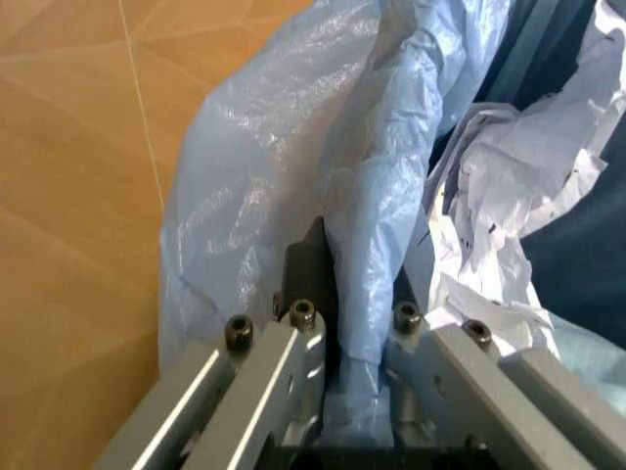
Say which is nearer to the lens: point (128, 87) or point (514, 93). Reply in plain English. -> It's point (514, 93).
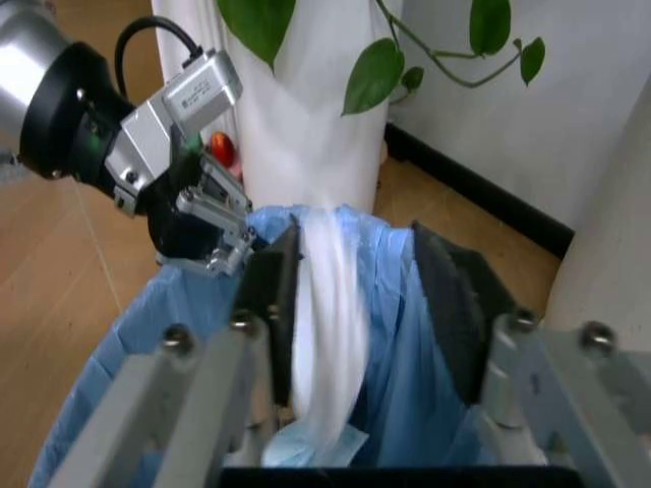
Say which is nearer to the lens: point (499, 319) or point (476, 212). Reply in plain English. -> It's point (499, 319).
